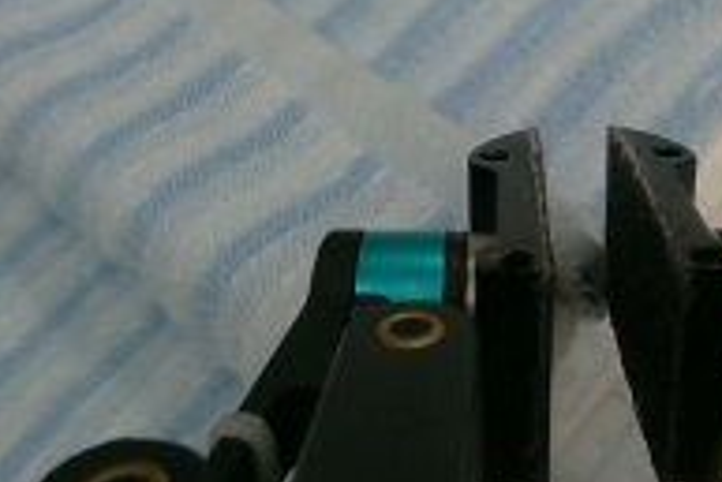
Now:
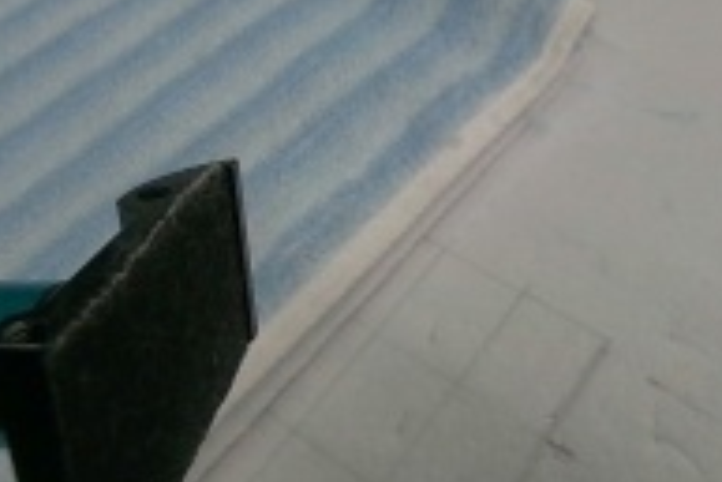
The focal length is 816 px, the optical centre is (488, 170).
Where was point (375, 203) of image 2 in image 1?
hidden
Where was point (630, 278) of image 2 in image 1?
out of view
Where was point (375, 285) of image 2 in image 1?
hidden
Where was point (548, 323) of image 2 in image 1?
out of view
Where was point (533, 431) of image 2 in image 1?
out of view
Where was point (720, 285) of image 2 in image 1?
out of view
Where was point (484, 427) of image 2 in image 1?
out of view
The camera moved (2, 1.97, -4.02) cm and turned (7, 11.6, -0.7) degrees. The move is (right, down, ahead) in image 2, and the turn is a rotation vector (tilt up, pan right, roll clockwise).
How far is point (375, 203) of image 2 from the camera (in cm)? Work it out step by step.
Match in image 1: hidden, so can't triangulate
Depth ≈ 18.1 cm
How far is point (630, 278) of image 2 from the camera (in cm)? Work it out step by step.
Match in image 1: out of view, so can't triangulate
Depth ≈ 16.9 cm
